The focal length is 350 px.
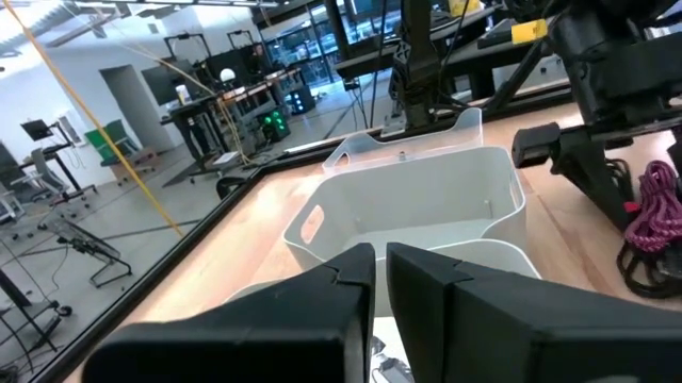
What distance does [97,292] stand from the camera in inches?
98.61

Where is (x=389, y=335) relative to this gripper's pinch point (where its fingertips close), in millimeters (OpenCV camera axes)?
(18, 67, 102)

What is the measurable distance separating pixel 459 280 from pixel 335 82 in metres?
4.658

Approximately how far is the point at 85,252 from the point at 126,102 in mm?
2992

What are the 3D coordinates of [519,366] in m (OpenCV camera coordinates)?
(0.019, 0.018, 0.037)

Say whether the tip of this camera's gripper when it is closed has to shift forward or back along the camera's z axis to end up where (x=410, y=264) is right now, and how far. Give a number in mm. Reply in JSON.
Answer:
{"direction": "back", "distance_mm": 31}

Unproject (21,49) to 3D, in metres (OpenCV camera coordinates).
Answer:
(-4.140, -1.878, 4.402)

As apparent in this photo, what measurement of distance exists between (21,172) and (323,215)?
5.557 m

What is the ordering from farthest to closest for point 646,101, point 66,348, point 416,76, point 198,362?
point 416,76
point 66,348
point 646,101
point 198,362

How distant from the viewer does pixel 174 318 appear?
1.311ft

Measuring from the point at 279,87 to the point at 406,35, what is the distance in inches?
157.80

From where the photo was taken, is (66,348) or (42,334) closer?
(66,348)

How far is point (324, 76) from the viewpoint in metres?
4.453

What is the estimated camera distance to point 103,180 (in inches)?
194.97

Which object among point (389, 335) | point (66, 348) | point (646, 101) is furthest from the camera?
point (66, 348)

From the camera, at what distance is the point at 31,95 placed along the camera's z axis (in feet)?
14.838

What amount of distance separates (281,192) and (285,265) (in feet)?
0.838

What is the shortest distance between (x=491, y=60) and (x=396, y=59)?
1.572 feet

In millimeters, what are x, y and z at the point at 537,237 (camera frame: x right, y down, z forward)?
(180, 40, 319)

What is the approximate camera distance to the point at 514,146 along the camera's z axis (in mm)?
318

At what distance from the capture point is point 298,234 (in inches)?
12.94

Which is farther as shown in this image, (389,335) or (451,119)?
(451,119)

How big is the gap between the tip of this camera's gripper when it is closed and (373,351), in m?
0.119

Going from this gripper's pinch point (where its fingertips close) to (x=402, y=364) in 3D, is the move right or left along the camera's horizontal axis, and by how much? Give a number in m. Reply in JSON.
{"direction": "right", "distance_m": 0.022}

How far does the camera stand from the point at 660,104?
0.268 meters

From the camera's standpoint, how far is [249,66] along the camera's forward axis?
4.201 meters

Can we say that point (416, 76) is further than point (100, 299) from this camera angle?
No
